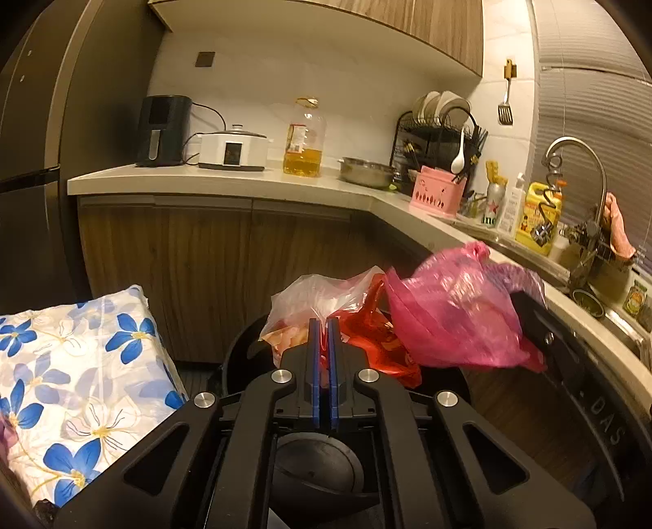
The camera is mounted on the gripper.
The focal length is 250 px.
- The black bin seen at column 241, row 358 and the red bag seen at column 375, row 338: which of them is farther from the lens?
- the black bin
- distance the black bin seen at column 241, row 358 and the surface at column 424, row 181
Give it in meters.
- ~0.711 m
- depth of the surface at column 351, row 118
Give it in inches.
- ~43.1 in
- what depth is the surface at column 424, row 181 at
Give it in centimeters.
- ~69.9 cm
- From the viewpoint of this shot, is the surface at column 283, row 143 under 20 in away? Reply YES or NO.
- NO
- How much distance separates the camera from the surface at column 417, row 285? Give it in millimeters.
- ~109 mm
